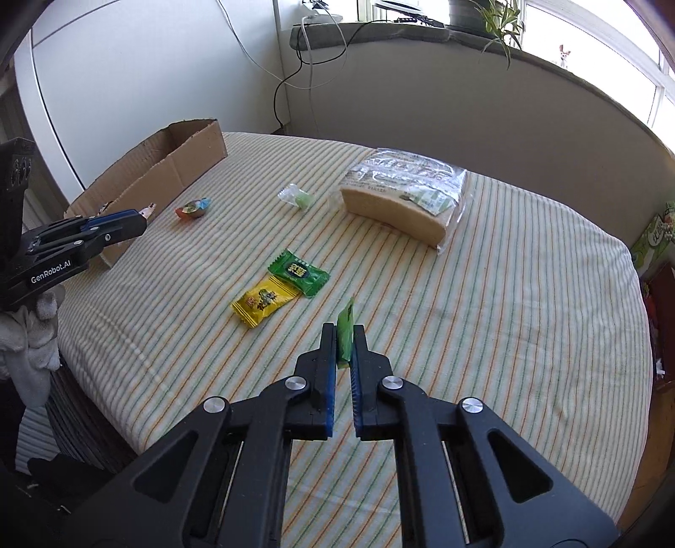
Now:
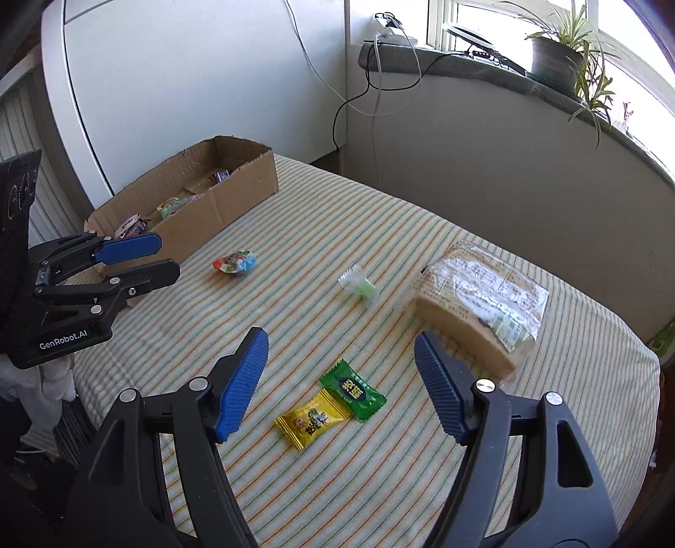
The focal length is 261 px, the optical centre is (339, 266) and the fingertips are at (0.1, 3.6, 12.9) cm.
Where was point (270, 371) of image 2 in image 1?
[226, 274]
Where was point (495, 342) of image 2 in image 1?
[418, 209]
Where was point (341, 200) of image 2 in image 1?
[281, 149]
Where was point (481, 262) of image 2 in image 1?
[397, 158]
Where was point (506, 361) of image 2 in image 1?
[432, 223]
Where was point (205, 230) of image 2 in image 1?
[168, 191]
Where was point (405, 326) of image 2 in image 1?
[340, 219]
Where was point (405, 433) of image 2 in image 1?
[353, 301]
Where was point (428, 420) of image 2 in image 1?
[373, 286]
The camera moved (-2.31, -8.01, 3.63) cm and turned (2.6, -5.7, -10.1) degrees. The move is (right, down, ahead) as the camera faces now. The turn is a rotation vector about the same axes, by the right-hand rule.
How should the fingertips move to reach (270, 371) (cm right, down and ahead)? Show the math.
In image 1: (226, 274)
Lens distortion: too large to triangulate
Depth by eye: about 18.5 cm
Right of the camera: about -5.3 cm
Down from the camera: about 8.1 cm
Offset = (right, down, depth) - fingertips = (-5.3, 8.1, 18.5) - (0.1, 3.6, 12.9) = (-5.4, 4.5, 5.6) cm
Between the fingers? no
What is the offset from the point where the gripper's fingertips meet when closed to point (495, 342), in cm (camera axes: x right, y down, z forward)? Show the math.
In image 1: (418, 209)
Lens distortion: too large to triangulate
Depth by eye: about 16.0 cm
Right of the camera: about 11.5 cm
Down from the camera: about 5.6 cm
Offset = (right, down, depth) - fingertips = (11.5, 5.6, 16.0) - (0.1, 3.6, 12.9) = (11.4, 2.0, 3.1) cm
Between the fingers? no
